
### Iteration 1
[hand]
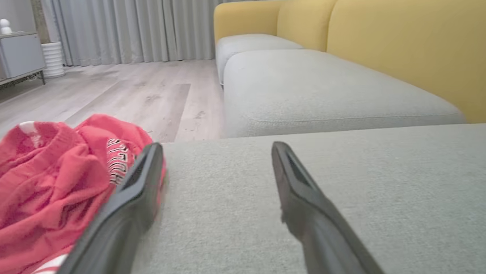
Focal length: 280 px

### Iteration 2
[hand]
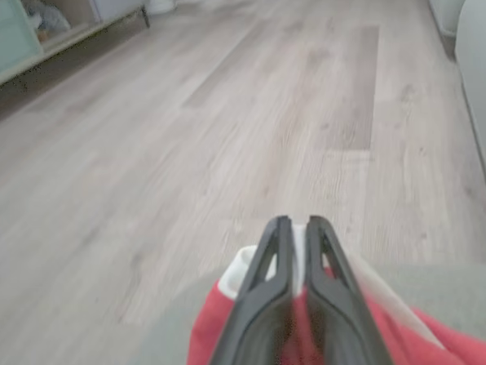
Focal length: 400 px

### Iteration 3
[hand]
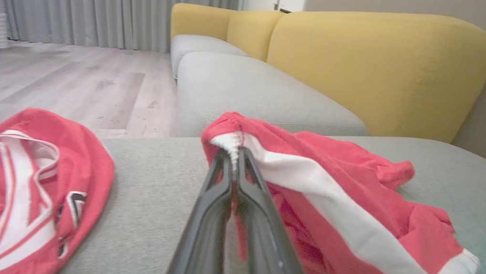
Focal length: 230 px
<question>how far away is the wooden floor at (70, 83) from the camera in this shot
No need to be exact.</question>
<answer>5 feet.</answer>
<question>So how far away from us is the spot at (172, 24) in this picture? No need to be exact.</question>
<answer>9 feet.</answer>
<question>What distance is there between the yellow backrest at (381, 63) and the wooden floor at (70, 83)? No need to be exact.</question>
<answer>6 feet.</answer>
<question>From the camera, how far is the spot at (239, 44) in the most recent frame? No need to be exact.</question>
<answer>7 feet.</answer>
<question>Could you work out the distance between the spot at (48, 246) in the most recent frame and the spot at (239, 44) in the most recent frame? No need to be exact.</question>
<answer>7 feet.</answer>
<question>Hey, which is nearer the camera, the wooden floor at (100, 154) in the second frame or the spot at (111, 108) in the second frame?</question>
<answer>The wooden floor at (100, 154) in the second frame.</answer>
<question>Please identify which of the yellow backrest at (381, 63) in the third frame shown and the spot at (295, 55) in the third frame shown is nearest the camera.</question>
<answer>The yellow backrest at (381, 63) in the third frame shown.</answer>
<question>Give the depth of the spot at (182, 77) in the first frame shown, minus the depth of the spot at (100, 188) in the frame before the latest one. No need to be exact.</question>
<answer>5 feet.</answer>
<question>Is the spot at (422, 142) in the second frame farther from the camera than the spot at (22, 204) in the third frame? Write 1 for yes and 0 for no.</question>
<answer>1</answer>
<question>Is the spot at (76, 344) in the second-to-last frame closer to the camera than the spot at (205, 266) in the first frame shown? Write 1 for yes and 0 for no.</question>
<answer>0</answer>
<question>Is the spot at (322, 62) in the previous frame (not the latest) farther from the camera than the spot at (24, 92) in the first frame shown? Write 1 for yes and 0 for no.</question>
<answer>0</answer>
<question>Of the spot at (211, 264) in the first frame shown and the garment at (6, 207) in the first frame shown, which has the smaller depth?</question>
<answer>The garment at (6, 207) in the first frame shown.</answer>
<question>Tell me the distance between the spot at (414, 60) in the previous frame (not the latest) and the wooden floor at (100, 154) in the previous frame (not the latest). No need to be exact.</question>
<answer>4 feet.</answer>
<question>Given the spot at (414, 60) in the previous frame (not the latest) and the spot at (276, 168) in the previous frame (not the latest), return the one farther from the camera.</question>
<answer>The spot at (414, 60) in the previous frame (not the latest).</answer>
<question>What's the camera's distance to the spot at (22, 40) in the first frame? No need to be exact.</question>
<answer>7 feet.</answer>
